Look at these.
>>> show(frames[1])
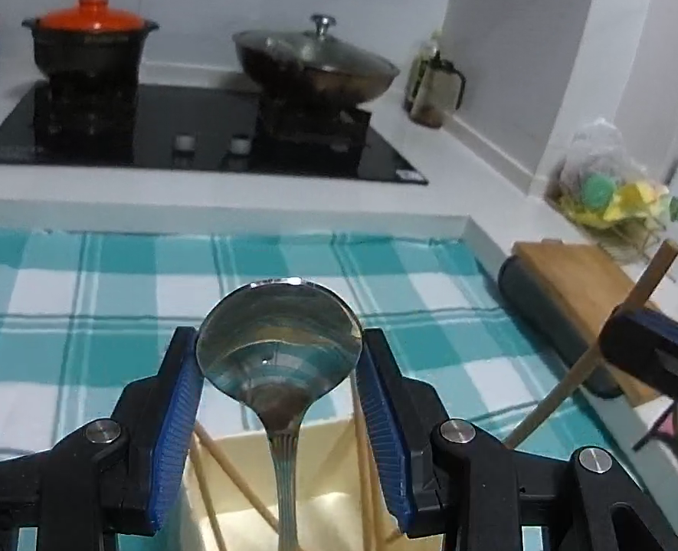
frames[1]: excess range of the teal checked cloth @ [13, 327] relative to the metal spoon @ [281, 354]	317 millimetres
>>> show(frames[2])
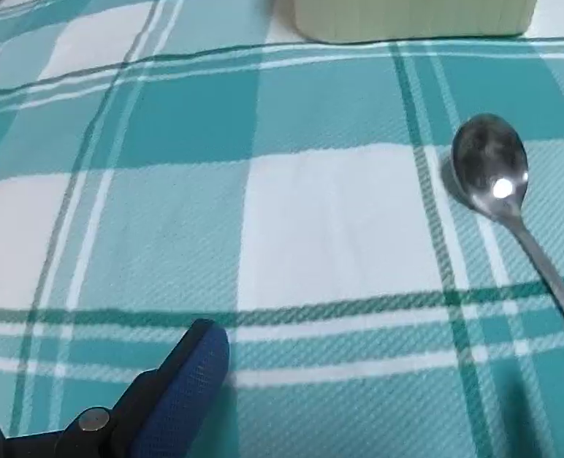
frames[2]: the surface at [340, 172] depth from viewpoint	194 millimetres
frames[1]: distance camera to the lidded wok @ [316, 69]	702 millimetres
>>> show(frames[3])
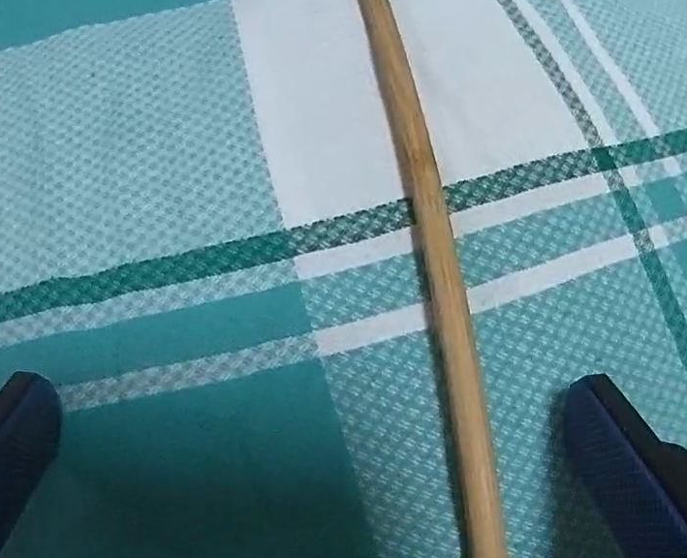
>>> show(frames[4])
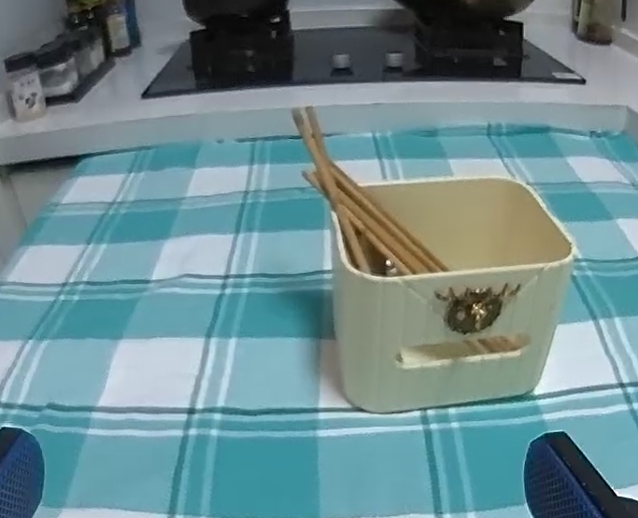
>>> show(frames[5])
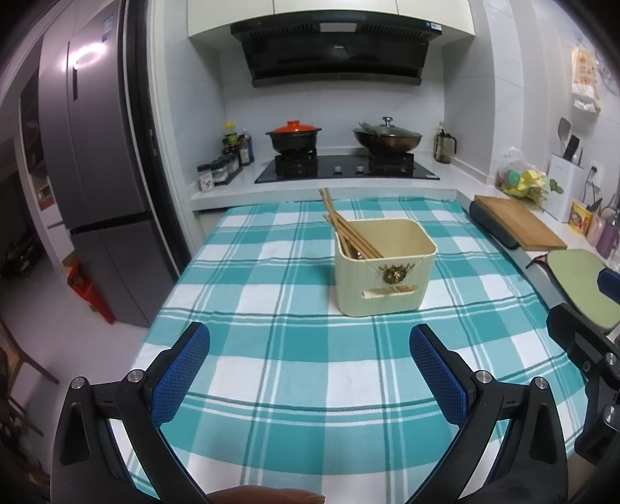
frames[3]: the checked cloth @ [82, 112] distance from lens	133 millimetres
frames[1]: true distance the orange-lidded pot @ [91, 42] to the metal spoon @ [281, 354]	736 millimetres
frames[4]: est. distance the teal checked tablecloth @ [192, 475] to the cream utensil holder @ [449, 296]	210 millimetres
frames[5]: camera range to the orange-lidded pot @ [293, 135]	904 millimetres
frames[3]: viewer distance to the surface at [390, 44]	143 millimetres
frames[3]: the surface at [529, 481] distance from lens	107 millimetres
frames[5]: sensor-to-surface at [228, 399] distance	287 millimetres
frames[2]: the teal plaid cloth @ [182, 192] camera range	200 millimetres
